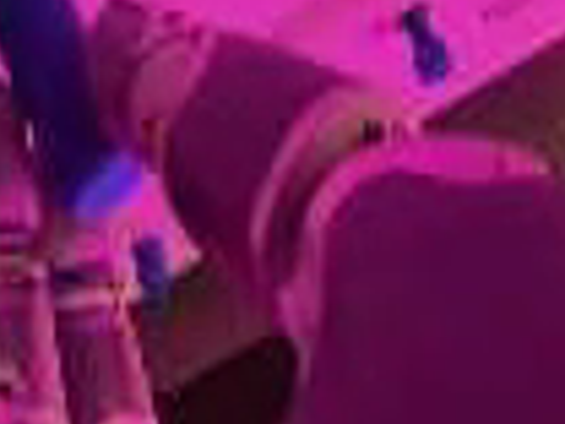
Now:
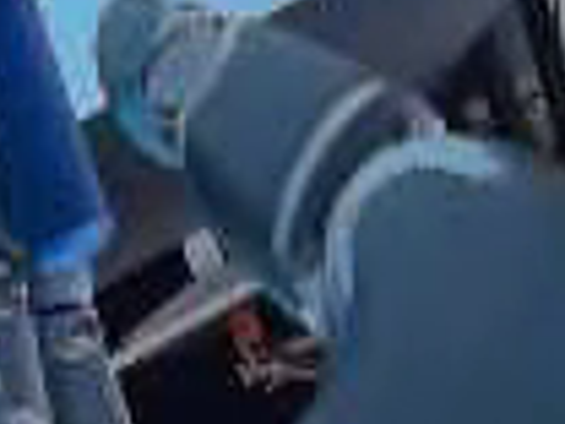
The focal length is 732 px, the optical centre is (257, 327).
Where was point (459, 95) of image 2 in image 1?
out of view
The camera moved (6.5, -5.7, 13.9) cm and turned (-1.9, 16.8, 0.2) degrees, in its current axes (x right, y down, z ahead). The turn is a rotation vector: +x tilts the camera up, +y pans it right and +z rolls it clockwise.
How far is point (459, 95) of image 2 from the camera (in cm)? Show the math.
Match in image 1: out of view, so can't triangulate
Depth by eye ≈ 55.7 cm
